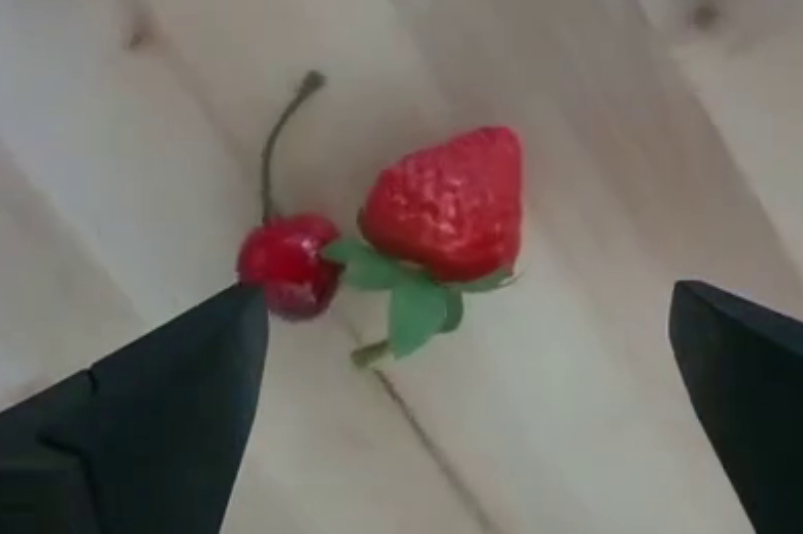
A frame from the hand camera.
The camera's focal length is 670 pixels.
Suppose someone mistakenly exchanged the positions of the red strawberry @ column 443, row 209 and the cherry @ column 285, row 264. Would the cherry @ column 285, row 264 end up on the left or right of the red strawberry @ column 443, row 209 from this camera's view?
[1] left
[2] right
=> 2
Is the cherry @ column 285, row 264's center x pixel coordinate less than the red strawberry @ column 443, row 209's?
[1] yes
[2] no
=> 1
